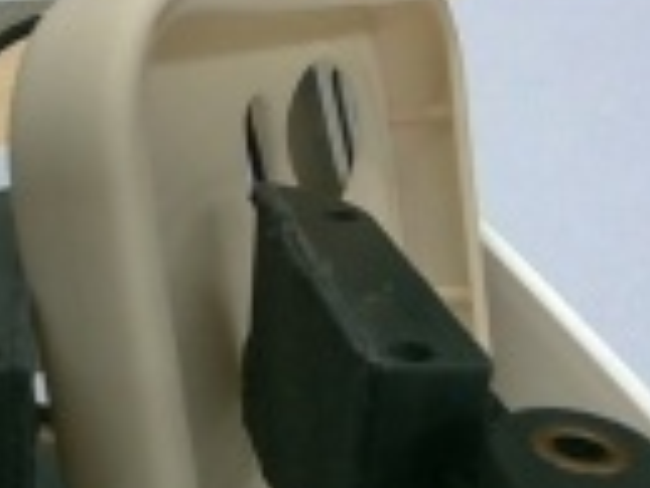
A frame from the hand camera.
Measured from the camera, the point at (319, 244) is 9.5 cm away.
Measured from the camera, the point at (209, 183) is 10.6 cm away.
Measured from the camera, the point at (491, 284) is 14.9 cm away.
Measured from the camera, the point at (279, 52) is 12.0 cm away.
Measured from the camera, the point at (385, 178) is 14.3 cm away.
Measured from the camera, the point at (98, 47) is 8.3 cm away.
